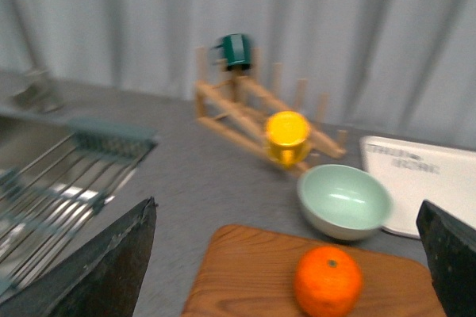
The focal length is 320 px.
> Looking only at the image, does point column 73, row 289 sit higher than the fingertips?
no
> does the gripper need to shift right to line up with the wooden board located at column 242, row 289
no
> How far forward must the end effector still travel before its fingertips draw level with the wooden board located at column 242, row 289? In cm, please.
16.8
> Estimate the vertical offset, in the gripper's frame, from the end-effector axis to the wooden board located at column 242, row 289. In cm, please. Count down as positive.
27.7
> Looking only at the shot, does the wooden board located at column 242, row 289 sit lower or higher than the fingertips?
lower
